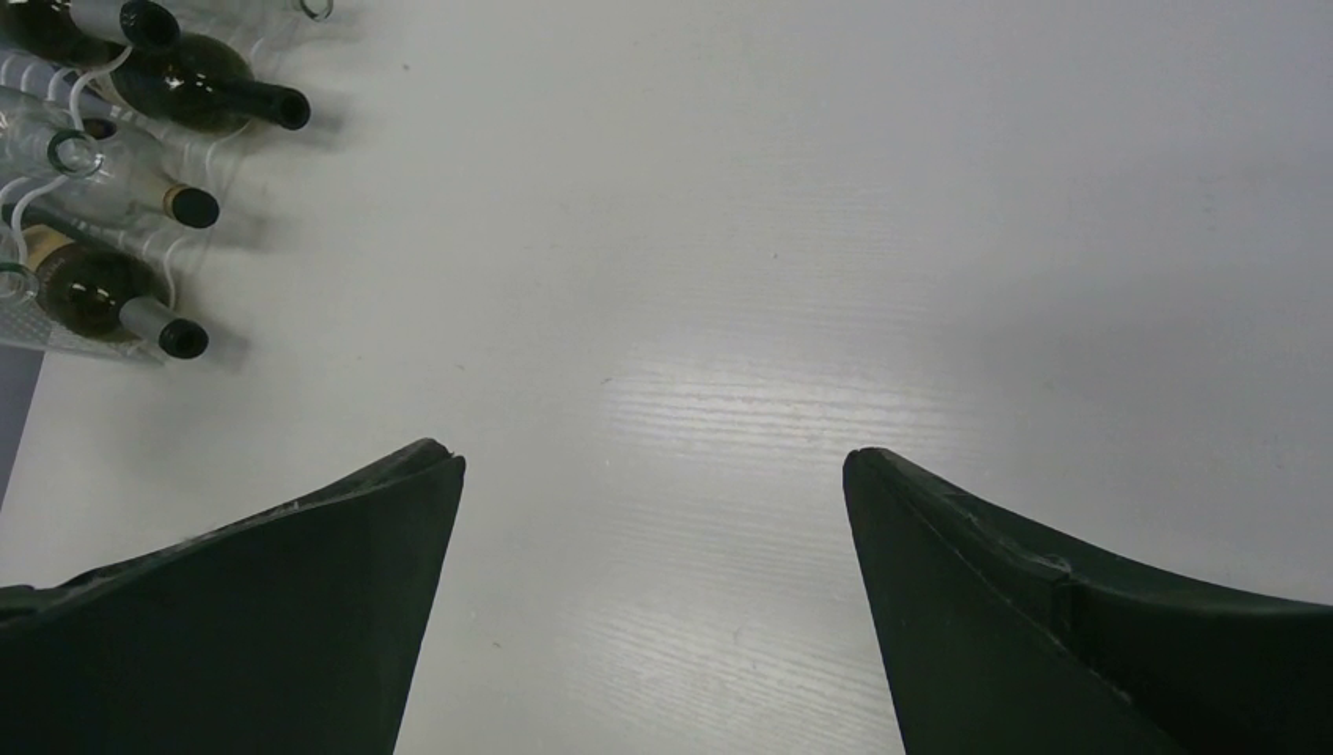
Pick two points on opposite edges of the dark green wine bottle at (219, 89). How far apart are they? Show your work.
Physical size ≈ 13.4 cm
Edge pixels: (127, 61), (309, 116)
Size in the image = sqrt((309 - 127)^2 + (116 - 61)^2) = 190 px
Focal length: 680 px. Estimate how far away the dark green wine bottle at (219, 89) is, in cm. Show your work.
Depth = focal length * physical size / size in the image = 680 * 13.4 / 190 = 48.0 cm
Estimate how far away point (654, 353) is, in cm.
38.3
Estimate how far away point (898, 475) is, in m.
0.122
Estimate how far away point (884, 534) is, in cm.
12.7
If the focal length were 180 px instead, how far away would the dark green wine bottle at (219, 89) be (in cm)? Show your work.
Depth = focal length * physical size / size in the image = 180 * 13.4 / 190 = 12.7 cm
